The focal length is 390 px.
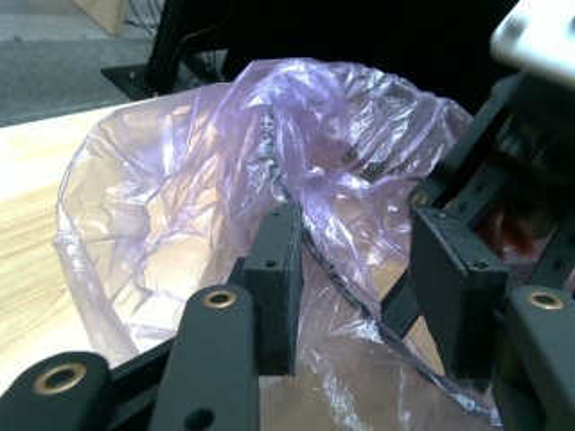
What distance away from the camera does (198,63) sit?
171.2cm

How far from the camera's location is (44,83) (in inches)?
57.31

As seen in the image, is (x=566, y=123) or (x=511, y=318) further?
(x=566, y=123)

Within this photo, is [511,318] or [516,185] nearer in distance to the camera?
[511,318]

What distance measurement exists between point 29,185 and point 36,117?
115.1 cm

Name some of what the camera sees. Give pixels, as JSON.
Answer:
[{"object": "bag", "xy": [194, 180]}]

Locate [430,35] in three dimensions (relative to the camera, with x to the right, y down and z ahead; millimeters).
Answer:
(412, -520, 1084)

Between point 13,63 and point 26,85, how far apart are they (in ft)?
0.407

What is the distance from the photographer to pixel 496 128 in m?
0.151

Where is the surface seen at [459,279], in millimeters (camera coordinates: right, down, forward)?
(33, 12, 72)

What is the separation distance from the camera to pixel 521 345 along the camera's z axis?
0.059 meters

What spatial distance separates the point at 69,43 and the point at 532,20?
194.8cm

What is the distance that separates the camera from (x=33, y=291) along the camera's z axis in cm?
32.0

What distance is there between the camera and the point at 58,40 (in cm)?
166.1

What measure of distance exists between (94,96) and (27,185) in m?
1.311

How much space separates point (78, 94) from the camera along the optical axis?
149.4cm

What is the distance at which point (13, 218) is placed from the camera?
0.355 m

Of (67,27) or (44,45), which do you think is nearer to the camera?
(44,45)
